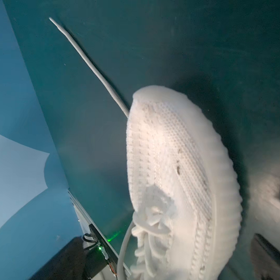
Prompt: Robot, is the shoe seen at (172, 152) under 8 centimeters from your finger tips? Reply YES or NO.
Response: YES

